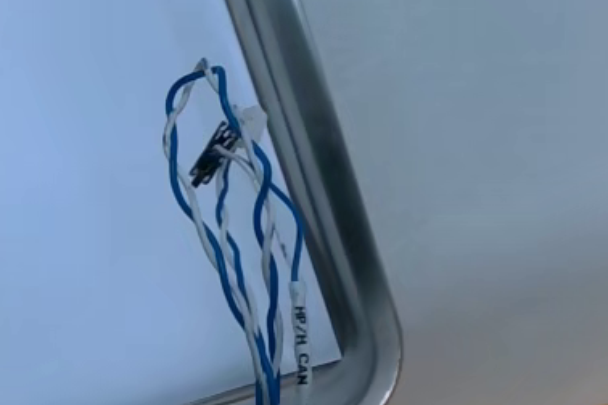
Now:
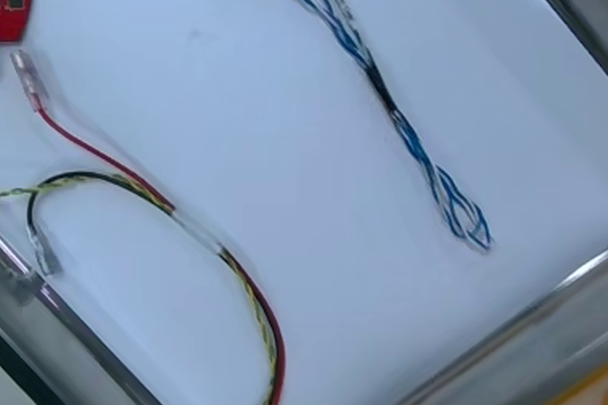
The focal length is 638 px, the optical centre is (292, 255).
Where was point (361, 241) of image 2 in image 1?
[62, 294]
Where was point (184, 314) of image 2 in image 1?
out of view
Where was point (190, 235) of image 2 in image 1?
out of view
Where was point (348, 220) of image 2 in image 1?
[57, 272]
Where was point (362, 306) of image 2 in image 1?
[44, 351]
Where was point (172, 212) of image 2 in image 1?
out of view
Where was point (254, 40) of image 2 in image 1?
[31, 85]
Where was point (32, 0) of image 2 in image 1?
out of view
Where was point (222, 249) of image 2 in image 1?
out of view
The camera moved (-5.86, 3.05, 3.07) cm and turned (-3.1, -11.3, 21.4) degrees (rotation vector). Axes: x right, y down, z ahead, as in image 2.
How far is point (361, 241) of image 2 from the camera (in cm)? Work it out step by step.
Same point in image 1: (62, 294)
Lens distortion: small
Without the rotation = (62, 294) rotated by (3.1, 11.3, -21.4) degrees = (216, 314)
Disparity in x = 216 − 361 = -145 px
Pixels from centre = 216 − 292 = -76 px
Depth = (focal length × move right − pixels from centre × move ahead) / disparity = (638 × (-5.86) − (-76) × 3.07) / (-145) = (-3738.68 − (-233.32)) / (-145) = -3505.36 / (-145) = 24.2 cm
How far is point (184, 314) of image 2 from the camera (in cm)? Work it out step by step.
Same point in image 1: out of view, so can't triangulate
Depth by eye ≈ 25.7 cm
